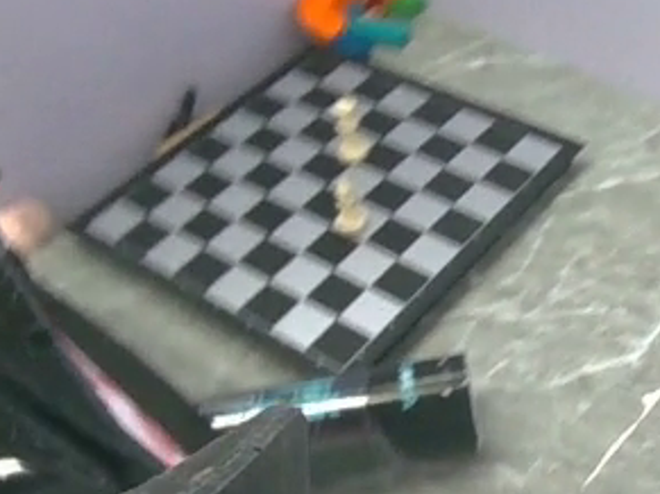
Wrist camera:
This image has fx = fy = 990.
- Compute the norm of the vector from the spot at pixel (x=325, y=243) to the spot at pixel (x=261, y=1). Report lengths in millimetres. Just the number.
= 324
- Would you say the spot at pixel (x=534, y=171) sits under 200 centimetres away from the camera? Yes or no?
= Yes
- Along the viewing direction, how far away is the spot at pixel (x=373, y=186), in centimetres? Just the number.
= 84.3
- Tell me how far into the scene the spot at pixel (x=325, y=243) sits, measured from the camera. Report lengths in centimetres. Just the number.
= 80.5
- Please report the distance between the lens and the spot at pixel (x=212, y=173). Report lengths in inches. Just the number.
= 35.3
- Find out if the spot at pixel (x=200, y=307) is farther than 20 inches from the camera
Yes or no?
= Yes
